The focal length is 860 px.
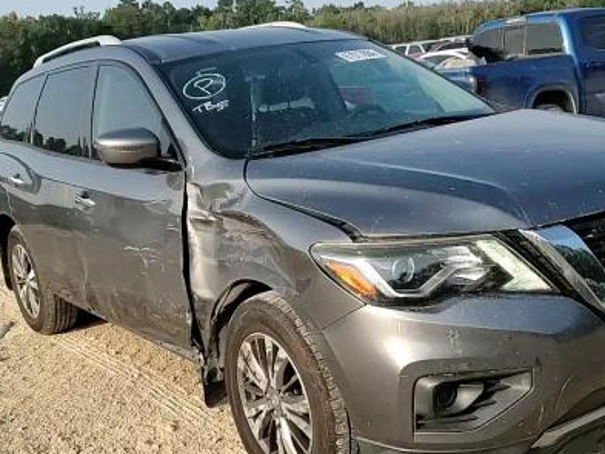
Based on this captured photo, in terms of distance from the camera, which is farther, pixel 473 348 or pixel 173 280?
pixel 173 280

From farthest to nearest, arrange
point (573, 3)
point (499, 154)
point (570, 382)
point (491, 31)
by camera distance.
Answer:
point (573, 3), point (491, 31), point (499, 154), point (570, 382)

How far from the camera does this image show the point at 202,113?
3.76 meters

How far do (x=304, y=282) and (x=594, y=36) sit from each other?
395 inches

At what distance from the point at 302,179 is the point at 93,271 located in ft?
5.72

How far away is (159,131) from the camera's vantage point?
149 inches

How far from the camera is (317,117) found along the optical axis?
12.6ft

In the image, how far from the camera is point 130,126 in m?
3.98

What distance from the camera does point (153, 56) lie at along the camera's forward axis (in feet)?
13.5

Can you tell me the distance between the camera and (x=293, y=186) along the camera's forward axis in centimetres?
313

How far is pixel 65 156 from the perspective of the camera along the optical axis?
15.5 ft

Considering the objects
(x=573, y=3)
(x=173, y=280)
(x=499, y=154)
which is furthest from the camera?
(x=573, y=3)

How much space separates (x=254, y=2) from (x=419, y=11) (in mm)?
15240

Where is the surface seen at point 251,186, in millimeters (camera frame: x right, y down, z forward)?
(-194, -152, 3280)

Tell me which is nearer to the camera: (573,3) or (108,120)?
(108,120)

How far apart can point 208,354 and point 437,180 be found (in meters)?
1.30

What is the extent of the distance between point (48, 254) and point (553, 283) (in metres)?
3.33

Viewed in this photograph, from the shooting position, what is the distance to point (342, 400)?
2.82 meters

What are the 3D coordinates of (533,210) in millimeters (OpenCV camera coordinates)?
(725, -52, 2698)

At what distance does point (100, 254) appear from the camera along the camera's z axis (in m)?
4.29

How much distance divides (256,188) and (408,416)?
3.56ft

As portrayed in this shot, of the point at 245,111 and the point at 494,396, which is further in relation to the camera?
the point at 245,111

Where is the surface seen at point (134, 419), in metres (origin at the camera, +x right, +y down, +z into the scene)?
(-0.82, 0.94, 4.15)
